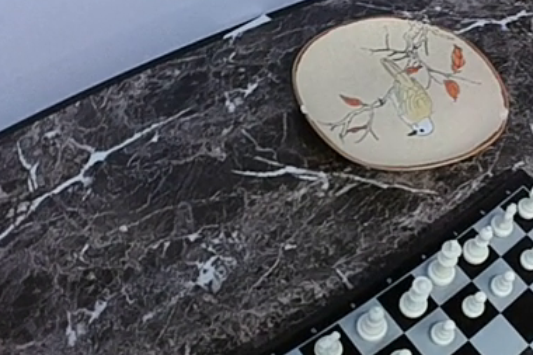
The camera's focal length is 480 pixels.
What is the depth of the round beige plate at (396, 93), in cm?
44.8
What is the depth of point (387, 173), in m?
0.40
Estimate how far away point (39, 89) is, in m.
0.46
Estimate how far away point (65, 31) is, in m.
0.44
